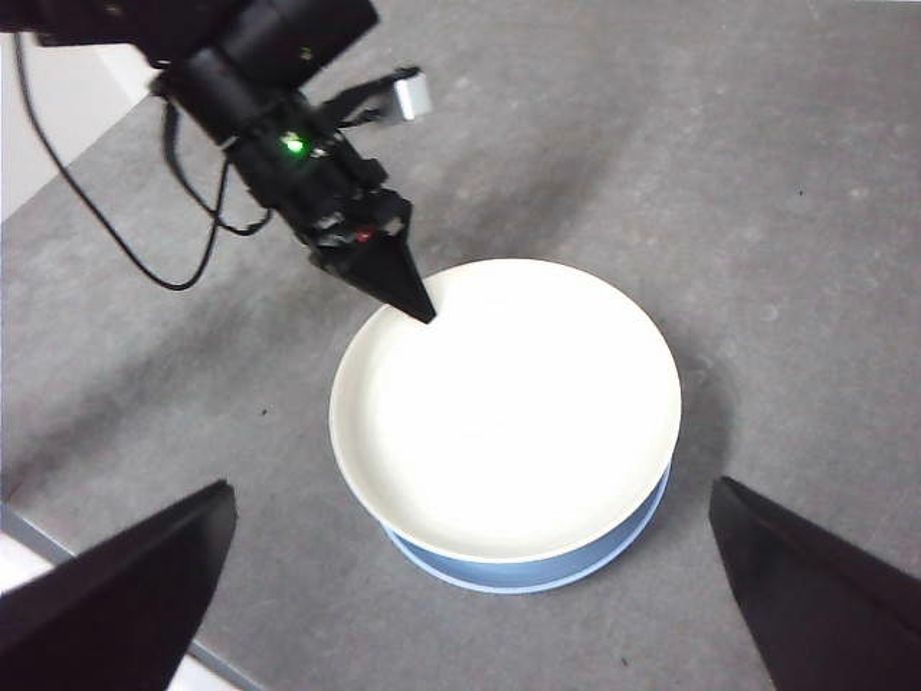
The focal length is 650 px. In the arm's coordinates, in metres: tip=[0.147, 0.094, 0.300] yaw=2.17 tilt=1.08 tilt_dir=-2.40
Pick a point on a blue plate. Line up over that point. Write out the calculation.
Blue plate: pixel (574, 566)
Going straight down, the gripper lands: below the image
Gap right in the image ≈ -0.007 m
Gap up in the image ≈ 0.077 m
Image right, in the arm's axes = (cos(yaw), sin(yaw)) = (cos(2.17), sin(2.17)) = (-0.564, 0.826)
Image up, in the arm's axes = (-sin(yaw), cos(yaw)) = (-0.826, -0.564)
Move = gap right × image right + gap up × image up = -0.007 × (-0.564, 0.826) + 0.077 × (-0.826, -0.564) = (-0.060, -0.049) m
Goal = tip + move = (0.147, 0.094) + (-0.060, -0.049) = (0.087, 0.045) m
Length of the move = √((-0.060)² + (-0.049)²) = 0.077 m
Already lined up (within 0.02 m)? 0.077 ≥ 0.02, so no
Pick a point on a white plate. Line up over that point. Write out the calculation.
White plate: pixel (511, 412)
Going straight down, the gripper lands: below the image
Gap right in the image ≈ -0.032 m
Gap up in the image ≈ 0.162 m
Image right, in the arm's axes = (cos(yaw), sin(yaw)) = (cos(2.17), sin(2.17)) = (-0.564, 0.826)
Image up, in the arm's axes = (-sin(yaw), cos(yaw)) = (-0.826, -0.564)
Move = gap right × image right + gap up × image up = -0.032 × (-0.564, 0.826) + 0.162 × (-0.826, -0.564) = (-0.116, -0.118) m
Goal = tip + move = (0.147, 0.094) + (-0.116, -0.118) = (0.031, -0.024) m
Length of the move = √((-0.116)² + (-0.118)²) = 0.165 m
Already lined up (within 0.02 m)? 0.165 ≥ 0.02, so no
